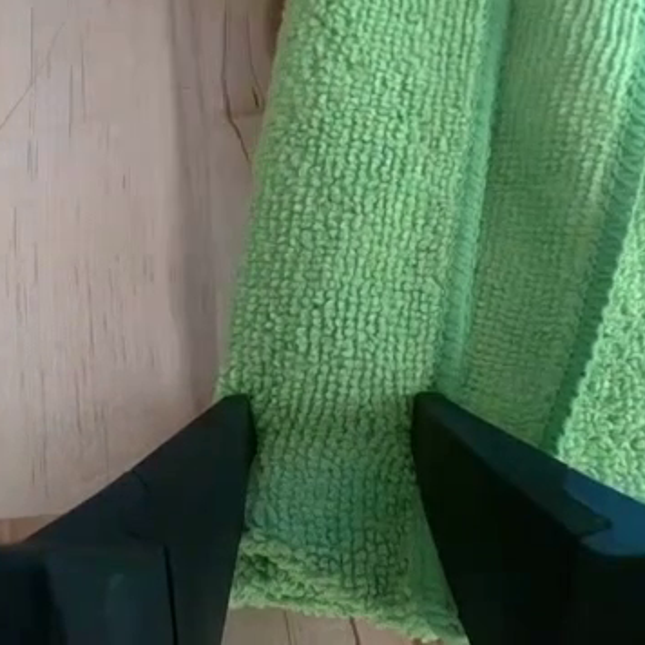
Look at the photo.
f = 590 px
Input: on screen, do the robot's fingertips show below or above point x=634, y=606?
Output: The robot's fingertips appear above point x=634, y=606 in the 2D image.
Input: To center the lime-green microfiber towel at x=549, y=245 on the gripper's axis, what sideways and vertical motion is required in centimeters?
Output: Depth aside, aligning with the lime-green microfiber towel needs a move of 4.0 centimetres right and 3.0 centimetres up.
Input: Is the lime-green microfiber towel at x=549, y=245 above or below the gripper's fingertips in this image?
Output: In the image, the lime-green microfiber towel at x=549, y=245 is above the gripper's fingertips.
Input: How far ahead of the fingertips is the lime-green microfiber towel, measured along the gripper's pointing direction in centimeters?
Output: The gripper's remaining advance to be level with the lime-green microfiber towel is 1.3 centimetres.
